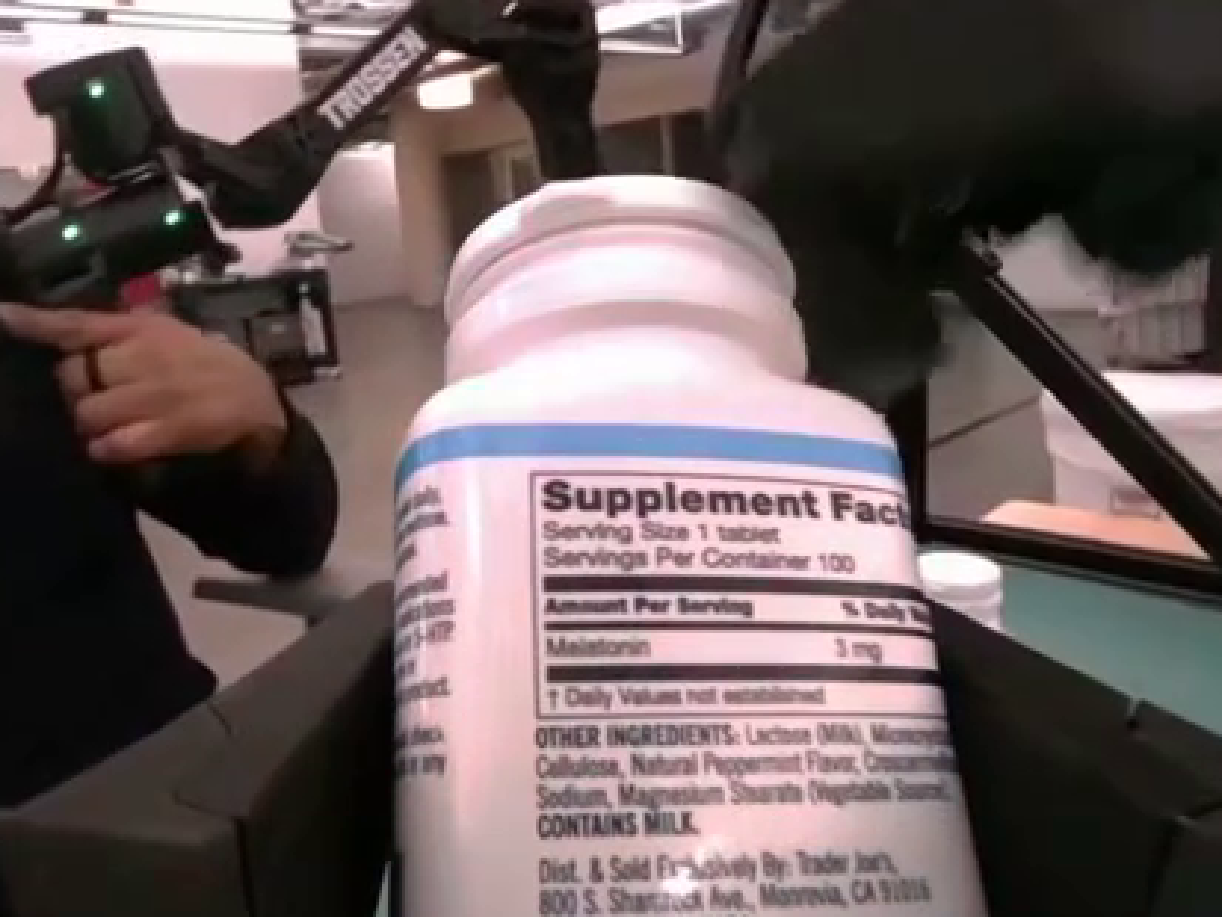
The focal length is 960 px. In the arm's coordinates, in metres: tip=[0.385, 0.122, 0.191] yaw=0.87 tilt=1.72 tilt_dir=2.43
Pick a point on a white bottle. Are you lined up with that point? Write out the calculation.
White bottle: at (682, 803)
Going straight down, the gripper lands at: (629, 617)
Gap right in the picture ≈ -0.001 m
Gap up in the picture ≈ -0.040 m
Picture right, in the arm's axes = (cos(yaw), sin(yaw)) = (cos(0.87), sin(0.87)) = (0.645, 0.764)
Picture up, in the arm's axes = (-sin(yaw), cos(yaw)) = (-0.764, 0.645)
Move = gap right × picture right + gap up × picture up = -0.001 × (0.645, 0.764) + (-0.040) × (-0.764, 0.645) = (0.030, -0.027) m
New position = tip + move = (0.385, 0.122) + (0.030, -0.027) = (0.415, 0.095) m
Distance to move = √(0.030² + (-0.027)²) = 0.040 m
Lined up (within 0.02 m)? 0.040 ≥ 0.02, so no
